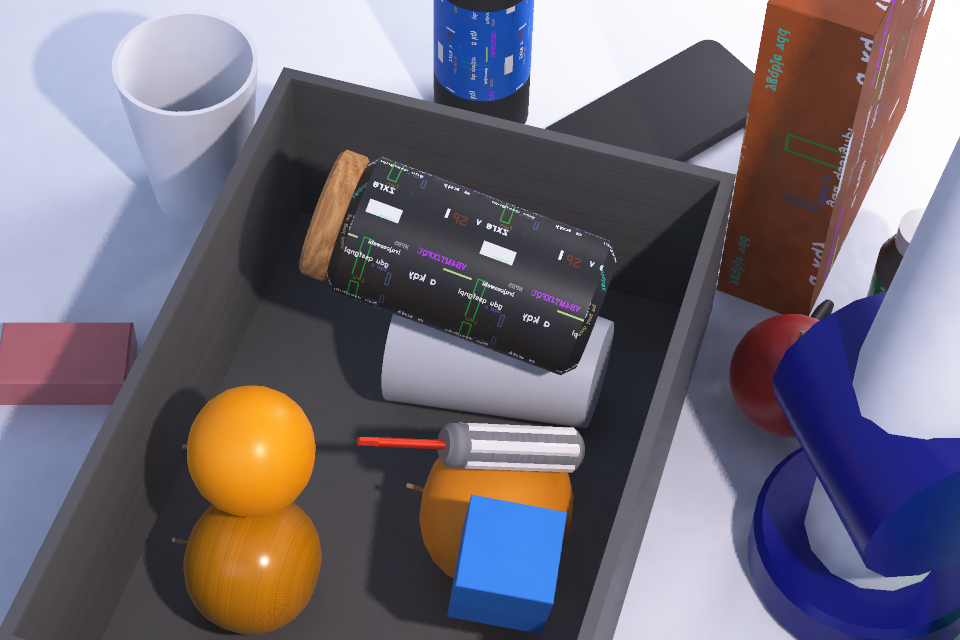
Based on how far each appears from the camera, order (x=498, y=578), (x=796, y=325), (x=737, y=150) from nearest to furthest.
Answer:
(x=498, y=578) < (x=796, y=325) < (x=737, y=150)

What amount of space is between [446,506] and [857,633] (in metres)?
0.22

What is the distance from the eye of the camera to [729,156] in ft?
4.17

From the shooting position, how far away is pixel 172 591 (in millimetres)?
1076

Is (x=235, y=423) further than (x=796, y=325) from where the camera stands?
No

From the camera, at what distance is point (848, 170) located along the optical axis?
3.649ft

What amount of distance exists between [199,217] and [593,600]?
404 millimetres

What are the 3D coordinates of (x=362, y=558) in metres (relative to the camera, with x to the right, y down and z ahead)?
(-0.063, 0.127, 1.090)

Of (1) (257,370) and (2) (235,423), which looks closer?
(2) (235,423)

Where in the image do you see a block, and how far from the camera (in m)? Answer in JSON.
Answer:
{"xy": [65, 362], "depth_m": 1.139}

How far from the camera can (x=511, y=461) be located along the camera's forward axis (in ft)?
3.31

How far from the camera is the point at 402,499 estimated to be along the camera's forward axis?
1.11m

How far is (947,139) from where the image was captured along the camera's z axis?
4.207 feet

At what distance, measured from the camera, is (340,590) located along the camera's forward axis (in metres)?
1.08

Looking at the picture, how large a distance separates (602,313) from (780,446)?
13.2 cm

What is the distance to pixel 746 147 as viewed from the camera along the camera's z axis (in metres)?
1.10

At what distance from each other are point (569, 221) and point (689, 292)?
13.2cm

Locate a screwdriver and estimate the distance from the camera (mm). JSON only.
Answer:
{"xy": [498, 447], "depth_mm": 1003}

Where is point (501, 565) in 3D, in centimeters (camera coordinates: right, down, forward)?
(1.0, 11.6, 96.6)
